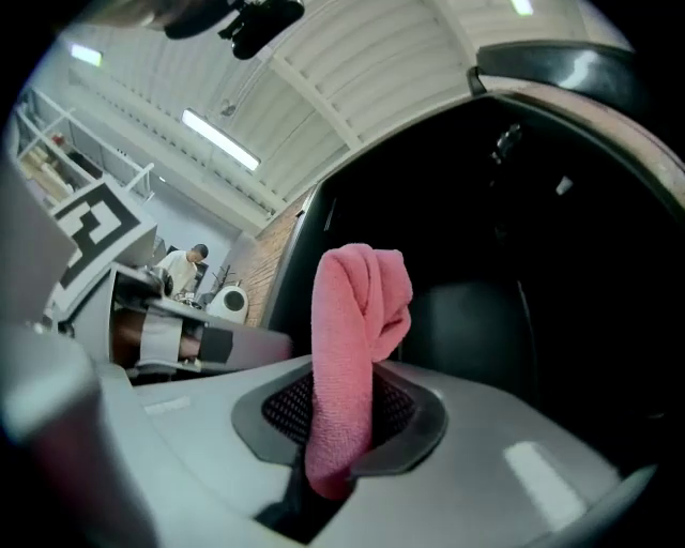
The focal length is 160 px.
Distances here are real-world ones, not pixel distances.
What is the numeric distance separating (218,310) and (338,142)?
218.8 cm

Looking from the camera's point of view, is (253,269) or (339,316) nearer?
(339,316)

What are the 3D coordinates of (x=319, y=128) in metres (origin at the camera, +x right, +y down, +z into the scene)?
(-0.281, -1.748, 1.509)

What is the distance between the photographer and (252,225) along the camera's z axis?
2501mm

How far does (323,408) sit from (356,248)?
0.303 ft

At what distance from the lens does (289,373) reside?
7.0cm

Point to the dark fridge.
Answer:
(557, 247)

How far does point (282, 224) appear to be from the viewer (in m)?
1.776

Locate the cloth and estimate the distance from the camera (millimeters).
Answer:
(348, 354), 71 millimeters

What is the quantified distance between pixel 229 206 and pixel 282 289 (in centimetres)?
293.1

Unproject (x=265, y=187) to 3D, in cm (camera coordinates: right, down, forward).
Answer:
(-125.4, -143.8, 228.3)

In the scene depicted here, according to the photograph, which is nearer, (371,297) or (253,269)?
(371,297)

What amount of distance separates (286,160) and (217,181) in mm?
1301

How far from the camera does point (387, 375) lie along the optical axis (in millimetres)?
75

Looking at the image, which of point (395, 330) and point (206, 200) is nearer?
point (395, 330)

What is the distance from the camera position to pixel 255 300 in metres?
1.275

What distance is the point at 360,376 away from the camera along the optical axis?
7.0 cm

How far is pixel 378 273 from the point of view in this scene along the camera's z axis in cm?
9.5

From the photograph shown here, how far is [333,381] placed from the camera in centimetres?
6.8
